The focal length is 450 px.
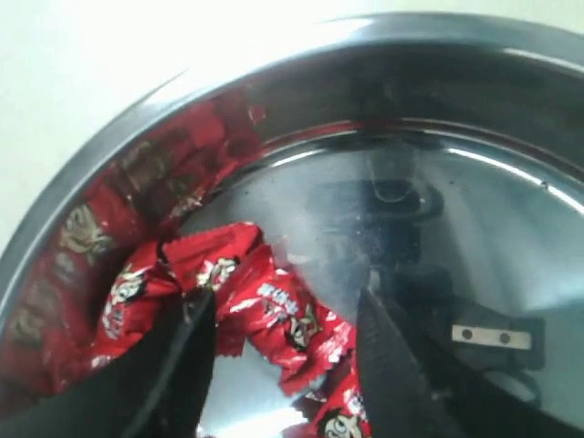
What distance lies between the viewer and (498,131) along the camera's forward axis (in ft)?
0.413

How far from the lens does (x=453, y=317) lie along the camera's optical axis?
13.6 cm

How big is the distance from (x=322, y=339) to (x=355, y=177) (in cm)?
5.1

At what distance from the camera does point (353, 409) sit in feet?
0.421

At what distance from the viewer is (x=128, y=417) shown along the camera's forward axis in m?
0.062

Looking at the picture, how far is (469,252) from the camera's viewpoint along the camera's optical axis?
13.6 cm

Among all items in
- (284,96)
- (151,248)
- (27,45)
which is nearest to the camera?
(284,96)

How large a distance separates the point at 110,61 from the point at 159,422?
0.429ft

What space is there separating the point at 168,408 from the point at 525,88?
103 mm

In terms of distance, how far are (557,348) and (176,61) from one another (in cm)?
14.9

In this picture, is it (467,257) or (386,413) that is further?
(467,257)

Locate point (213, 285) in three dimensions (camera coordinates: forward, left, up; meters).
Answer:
(0.130, 0.022, -0.024)

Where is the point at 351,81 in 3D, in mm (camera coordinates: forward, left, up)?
(117, -16, 31)

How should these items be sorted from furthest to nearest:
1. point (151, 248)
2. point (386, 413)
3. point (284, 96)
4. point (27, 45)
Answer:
1. point (27, 45)
2. point (151, 248)
3. point (284, 96)
4. point (386, 413)

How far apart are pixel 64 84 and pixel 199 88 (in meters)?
0.081

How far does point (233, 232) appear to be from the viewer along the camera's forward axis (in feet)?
0.433

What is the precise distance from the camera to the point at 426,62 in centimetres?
10.9

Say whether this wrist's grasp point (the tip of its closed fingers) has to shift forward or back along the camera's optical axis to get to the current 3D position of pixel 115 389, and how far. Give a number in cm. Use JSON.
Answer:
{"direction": "back", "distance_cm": 5.0}

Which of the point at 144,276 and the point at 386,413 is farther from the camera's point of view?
the point at 144,276

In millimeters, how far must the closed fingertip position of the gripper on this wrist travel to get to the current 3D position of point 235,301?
18

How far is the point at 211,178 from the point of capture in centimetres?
14.4

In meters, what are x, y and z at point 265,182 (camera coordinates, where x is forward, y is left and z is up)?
(0.146, 0.008, 0.006)

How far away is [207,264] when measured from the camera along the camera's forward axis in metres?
0.131

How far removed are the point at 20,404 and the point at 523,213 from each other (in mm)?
161

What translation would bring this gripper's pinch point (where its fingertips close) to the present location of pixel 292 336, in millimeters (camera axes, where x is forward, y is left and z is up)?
(10, -1, -7)

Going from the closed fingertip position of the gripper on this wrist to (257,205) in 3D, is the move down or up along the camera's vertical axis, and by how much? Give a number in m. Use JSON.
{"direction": "up", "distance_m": 0.030}

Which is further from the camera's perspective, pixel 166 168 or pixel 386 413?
pixel 166 168
